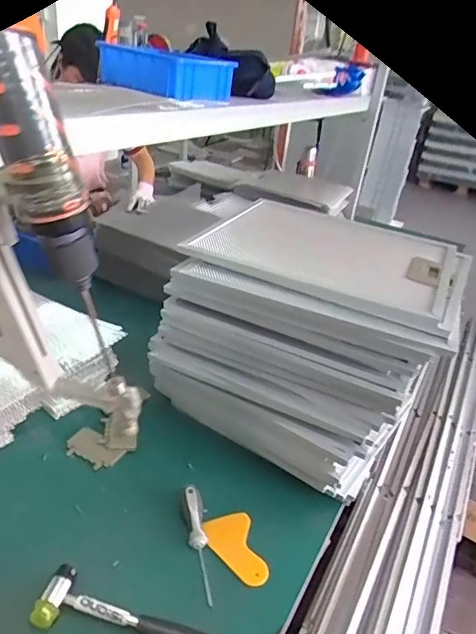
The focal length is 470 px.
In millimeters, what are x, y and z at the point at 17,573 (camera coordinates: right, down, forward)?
(-285, 331, 608)

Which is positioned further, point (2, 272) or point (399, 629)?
point (399, 629)

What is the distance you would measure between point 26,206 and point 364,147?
1.848 meters

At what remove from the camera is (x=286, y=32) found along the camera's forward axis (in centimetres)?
174.7

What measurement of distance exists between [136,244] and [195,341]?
426mm

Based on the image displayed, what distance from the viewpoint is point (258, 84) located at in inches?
40.30

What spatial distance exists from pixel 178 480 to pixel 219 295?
29.6 centimetres

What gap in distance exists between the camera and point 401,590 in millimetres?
912

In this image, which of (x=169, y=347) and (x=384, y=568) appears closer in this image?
(x=169, y=347)

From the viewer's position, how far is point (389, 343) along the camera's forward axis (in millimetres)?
523

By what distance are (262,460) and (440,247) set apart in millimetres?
422

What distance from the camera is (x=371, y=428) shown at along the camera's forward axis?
576mm

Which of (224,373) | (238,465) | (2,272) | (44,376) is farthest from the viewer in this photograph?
(238,465)

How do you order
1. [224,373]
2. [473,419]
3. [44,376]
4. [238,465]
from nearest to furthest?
[44,376], [224,373], [238,465], [473,419]

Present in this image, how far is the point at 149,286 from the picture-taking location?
1.053 metres

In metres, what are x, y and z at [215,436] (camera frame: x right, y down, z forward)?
(-0.037, 0.195, 0.770)

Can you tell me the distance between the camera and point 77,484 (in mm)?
666

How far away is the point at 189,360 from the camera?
0.674m

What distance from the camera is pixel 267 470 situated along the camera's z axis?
0.710 metres

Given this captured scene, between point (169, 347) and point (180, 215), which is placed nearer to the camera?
point (169, 347)

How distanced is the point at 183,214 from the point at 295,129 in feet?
2.433

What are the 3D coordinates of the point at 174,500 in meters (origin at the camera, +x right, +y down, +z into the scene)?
(-0.087, 0.252, 0.645)

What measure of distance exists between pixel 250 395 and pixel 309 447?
10.4 cm
